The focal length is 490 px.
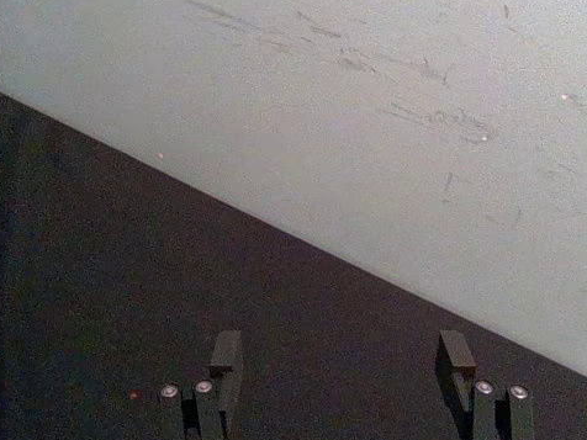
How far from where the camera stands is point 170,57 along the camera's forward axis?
43.1 centimetres

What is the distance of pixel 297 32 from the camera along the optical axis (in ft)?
1.264

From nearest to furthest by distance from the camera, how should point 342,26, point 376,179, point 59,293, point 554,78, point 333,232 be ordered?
point 59,293
point 554,78
point 342,26
point 376,179
point 333,232

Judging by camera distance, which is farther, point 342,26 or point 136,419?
point 342,26

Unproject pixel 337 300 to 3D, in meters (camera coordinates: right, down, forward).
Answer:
(0.036, 0.064, 0.395)

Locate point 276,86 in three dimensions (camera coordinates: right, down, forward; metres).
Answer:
(-0.014, -0.114, 0.410)

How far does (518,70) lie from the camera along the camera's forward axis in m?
0.343

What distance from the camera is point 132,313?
31.6 centimetres

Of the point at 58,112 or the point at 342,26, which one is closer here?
the point at 342,26

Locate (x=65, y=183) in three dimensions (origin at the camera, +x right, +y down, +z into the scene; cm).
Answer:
(-18.7, -3.1, 40.6)

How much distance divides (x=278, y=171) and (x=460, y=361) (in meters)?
0.315

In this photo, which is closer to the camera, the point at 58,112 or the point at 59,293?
the point at 59,293

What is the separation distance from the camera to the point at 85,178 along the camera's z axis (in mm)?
422

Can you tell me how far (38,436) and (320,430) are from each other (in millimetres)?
147

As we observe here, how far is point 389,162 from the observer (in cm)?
40.5

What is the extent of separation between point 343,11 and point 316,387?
0.275 metres

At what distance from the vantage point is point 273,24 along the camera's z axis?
1.276 ft

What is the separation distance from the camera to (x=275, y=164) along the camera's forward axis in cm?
44.0

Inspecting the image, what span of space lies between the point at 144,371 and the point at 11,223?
0.152 metres

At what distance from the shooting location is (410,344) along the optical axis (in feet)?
1.247

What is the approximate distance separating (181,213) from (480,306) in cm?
27.7

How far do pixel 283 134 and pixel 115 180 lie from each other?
0.153 metres

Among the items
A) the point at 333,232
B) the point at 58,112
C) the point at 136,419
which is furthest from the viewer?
the point at 58,112
